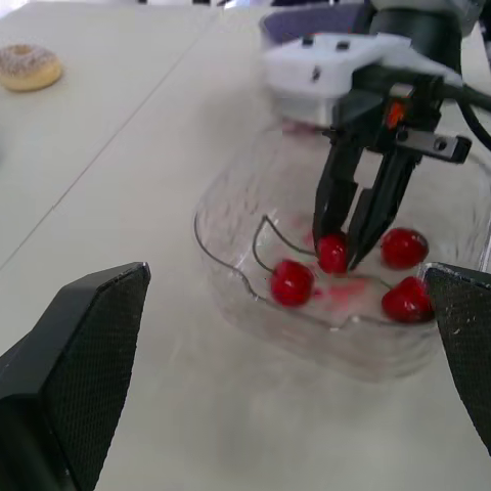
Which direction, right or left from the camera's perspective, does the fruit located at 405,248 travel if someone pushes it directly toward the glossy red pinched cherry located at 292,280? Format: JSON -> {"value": "left"}
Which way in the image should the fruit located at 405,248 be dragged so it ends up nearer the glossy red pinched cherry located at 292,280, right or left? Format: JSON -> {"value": "left"}
